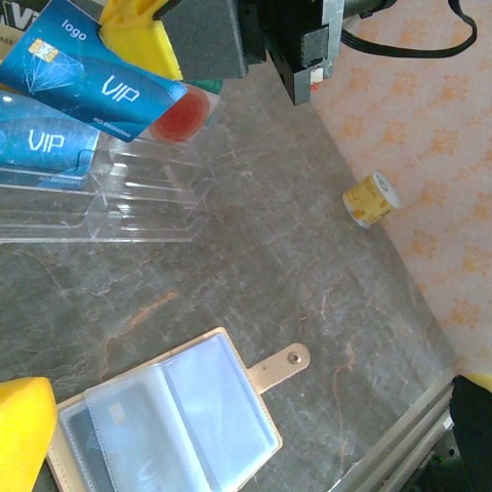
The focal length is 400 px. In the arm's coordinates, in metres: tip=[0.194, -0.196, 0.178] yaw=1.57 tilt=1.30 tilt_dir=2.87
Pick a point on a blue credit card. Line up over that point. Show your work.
Blue credit card: pixel (2, 137)
Going straight down, the gripper lands: below the picture
Gap right in the picture ≈ -0.081 m
Gap up in the picture ≈ 0.161 m
Picture right, in the arm's axes = (cos(yaw), sin(yaw)) = (cos(1.57), sin(1.57)) = (0.001, 1.000)
Picture up, in the arm's axes = (-sin(yaw), cos(yaw)) = (-1.000, 0.001)
Move = gap right × picture right + gap up × picture up = -0.081 × (0.001, 1.000) + 0.161 × (-1.000, 0.001) = (-0.161, -0.081) m
Target = tip + move = (0.194, -0.196) + (-0.161, -0.081) = (0.033, -0.277) m
Distance to move = √((-0.161)² + (-0.081)²) = 0.180 m
Lined up already (within 0.02 m)? 0.180 ≥ 0.02, so no
